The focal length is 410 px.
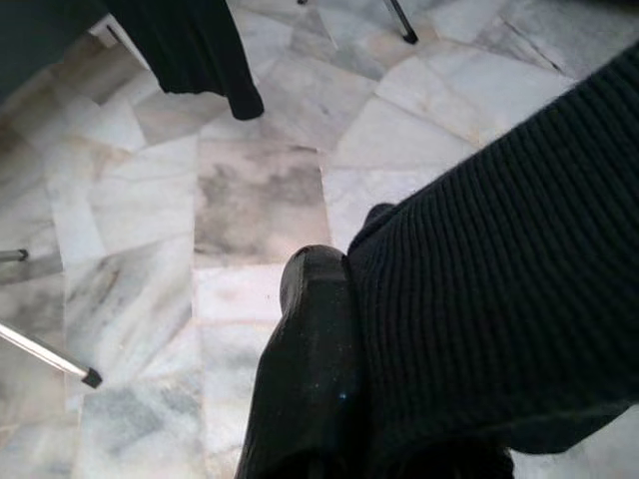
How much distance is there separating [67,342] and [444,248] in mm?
962

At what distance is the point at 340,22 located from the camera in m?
1.01

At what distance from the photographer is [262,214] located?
83.5 cm

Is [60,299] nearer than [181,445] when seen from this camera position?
No

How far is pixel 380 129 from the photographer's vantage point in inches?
33.60

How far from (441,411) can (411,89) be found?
2.960ft

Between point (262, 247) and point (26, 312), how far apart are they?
21.58 inches

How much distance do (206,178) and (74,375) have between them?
469 millimetres

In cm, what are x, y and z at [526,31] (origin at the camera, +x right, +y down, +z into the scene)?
(44.3, -45.5, 86.9)

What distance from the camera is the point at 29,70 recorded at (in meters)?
0.87

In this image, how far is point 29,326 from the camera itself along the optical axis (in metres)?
0.86

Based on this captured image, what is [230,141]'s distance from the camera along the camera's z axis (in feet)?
3.04

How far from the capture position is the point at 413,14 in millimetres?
963

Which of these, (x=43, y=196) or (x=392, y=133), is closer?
(x=392, y=133)

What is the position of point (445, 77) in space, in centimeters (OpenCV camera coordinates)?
(26.6, -35.3, 86.8)

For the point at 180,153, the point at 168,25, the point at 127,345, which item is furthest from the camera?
the point at 180,153

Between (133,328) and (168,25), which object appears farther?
(133,328)

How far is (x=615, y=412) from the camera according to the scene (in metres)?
0.06

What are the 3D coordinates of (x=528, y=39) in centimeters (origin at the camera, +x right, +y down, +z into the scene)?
(44.2, -43.3, 85.9)

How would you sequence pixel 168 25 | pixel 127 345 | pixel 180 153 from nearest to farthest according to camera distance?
pixel 168 25 → pixel 127 345 → pixel 180 153

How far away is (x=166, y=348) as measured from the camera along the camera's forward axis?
77.3cm

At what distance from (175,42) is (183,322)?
1.702 feet

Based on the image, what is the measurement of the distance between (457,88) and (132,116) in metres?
0.79
